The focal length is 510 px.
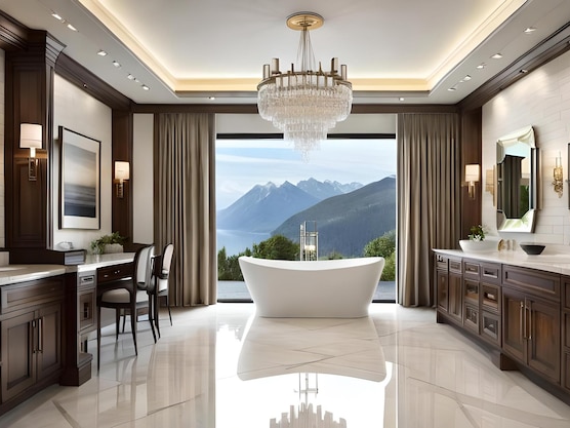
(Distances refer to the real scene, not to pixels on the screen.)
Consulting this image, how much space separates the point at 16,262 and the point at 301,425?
8.66 feet

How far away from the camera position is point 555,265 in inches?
135

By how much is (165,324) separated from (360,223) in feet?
25.1

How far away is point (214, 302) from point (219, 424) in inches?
164

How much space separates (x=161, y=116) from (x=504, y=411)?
5.56 metres

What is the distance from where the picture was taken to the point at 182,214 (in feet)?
22.9

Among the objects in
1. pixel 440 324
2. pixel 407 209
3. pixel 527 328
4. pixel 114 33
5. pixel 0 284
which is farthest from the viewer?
pixel 407 209

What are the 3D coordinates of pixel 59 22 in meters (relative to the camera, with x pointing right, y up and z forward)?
(-1.78, 1.51, 3.98)

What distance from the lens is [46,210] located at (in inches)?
164

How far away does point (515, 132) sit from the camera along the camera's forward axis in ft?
17.9

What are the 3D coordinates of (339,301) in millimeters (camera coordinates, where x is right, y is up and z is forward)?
(661, -1052, 6148)

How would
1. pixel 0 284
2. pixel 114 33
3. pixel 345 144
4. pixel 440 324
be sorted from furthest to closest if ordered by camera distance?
pixel 345 144
pixel 440 324
pixel 114 33
pixel 0 284

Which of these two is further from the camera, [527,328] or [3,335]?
[527,328]

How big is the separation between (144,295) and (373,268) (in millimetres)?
2717

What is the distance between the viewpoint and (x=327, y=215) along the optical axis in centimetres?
1282

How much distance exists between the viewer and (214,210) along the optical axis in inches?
277

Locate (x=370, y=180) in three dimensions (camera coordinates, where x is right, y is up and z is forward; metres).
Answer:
(2.12, 0.84, 12.66)

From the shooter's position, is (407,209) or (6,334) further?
(407,209)

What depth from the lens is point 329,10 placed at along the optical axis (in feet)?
14.5

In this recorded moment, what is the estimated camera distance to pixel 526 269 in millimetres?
3772

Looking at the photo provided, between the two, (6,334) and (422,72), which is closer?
(6,334)

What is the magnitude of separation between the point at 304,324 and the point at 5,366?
3.42 metres

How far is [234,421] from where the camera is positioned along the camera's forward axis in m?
3.00
